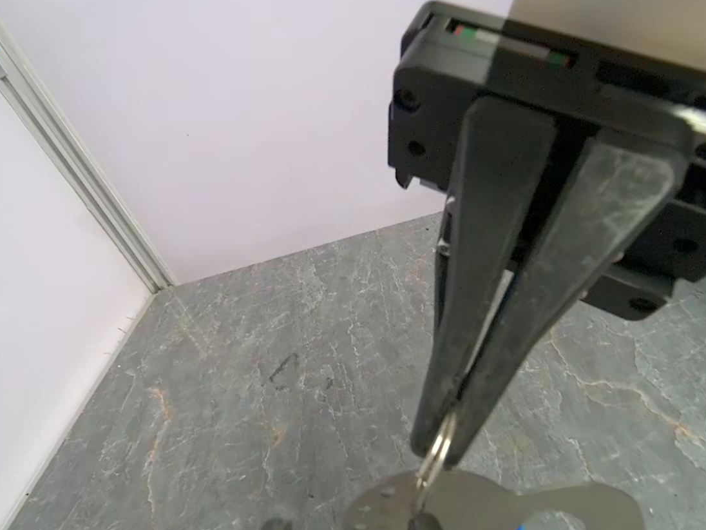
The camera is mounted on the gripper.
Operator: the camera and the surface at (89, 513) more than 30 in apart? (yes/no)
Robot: no
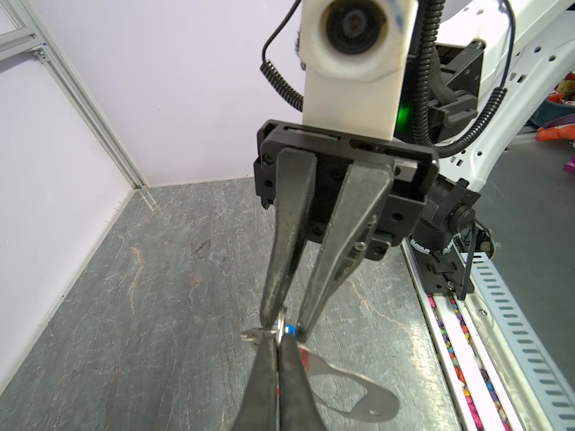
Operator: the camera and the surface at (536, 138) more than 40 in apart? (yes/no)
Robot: no
